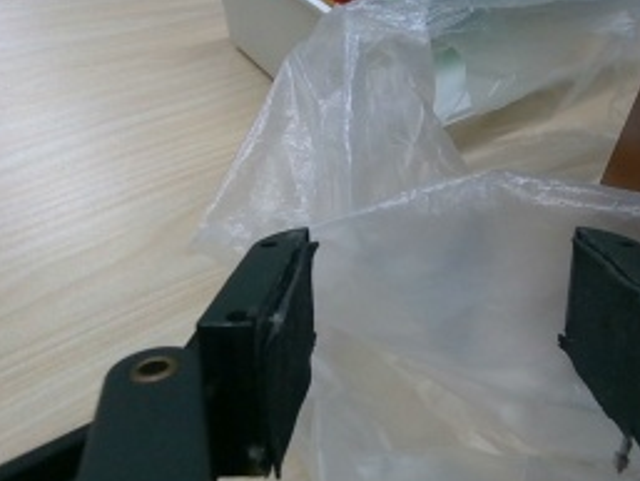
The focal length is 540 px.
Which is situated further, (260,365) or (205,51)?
(205,51)

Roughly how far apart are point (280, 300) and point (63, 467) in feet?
0.111

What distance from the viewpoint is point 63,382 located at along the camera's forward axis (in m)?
0.216

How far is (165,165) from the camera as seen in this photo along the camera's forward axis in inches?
12.10

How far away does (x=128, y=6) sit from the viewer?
1.484 feet

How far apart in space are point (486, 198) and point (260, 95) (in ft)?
0.855

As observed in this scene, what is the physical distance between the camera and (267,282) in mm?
85

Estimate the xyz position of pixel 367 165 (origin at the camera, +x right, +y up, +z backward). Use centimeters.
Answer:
(1.6, 2.4, -17.3)

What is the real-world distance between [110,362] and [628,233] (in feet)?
0.624

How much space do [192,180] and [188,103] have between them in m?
0.077

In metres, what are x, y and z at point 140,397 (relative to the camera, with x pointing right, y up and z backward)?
(-0.021, -0.018, -0.067)

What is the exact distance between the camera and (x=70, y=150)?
1.044 ft

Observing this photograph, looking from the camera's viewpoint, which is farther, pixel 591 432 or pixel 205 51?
pixel 205 51

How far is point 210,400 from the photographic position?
7.7cm

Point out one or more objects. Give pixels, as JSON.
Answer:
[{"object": "crinkled clear plastic bag", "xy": [432, 218]}]

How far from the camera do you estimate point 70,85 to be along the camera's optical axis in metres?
0.366

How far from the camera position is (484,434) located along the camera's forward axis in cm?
19.0

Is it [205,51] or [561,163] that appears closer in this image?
[561,163]
